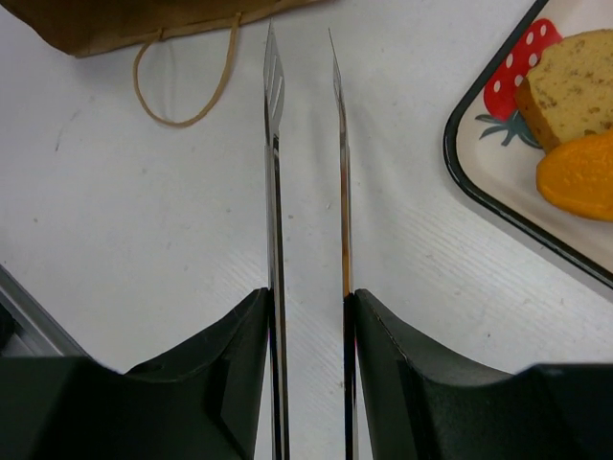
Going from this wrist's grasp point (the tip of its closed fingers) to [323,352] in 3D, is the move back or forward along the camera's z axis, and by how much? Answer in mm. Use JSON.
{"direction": "forward", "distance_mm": 112}

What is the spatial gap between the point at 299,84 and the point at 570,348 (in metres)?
0.259

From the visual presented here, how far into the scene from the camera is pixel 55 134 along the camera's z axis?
13.35 inches

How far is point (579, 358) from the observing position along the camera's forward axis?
22.7 cm

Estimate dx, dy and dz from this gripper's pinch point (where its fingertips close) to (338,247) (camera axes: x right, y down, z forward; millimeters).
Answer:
(19, -10, 119)

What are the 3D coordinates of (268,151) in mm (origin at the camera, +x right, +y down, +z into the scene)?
(-35, -64, 289)

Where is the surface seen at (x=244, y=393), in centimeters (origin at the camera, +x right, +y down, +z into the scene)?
(-1.7, 3.9, 9.3)

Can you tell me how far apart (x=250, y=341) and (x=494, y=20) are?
11.13 inches

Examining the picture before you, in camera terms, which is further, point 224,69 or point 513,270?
point 224,69

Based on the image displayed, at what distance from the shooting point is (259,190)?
28.7 cm

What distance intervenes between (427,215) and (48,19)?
33.6cm

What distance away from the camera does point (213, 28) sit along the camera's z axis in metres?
0.311

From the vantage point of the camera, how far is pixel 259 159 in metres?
0.290

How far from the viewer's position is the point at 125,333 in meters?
0.298

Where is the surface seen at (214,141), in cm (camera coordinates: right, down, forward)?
(-8.0, -7.6, 30.1)

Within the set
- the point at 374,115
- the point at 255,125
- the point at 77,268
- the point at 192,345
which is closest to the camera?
the point at 192,345

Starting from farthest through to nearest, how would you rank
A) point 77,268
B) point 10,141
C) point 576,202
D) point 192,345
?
point 10,141, point 77,268, point 576,202, point 192,345

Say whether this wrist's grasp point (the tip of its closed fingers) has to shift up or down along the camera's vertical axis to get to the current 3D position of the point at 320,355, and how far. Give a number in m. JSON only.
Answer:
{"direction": "down", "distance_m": 0.065}

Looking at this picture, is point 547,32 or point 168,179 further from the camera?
point 168,179

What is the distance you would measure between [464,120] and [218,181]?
7.22 inches

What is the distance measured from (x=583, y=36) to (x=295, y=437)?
0.314 m

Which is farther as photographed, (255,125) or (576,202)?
(255,125)

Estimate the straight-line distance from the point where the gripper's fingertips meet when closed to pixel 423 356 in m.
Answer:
0.072

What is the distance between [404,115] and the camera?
0.269 m

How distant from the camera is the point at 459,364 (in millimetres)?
78

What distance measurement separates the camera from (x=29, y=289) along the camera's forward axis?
1.063 ft

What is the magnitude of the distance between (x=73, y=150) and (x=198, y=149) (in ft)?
0.410
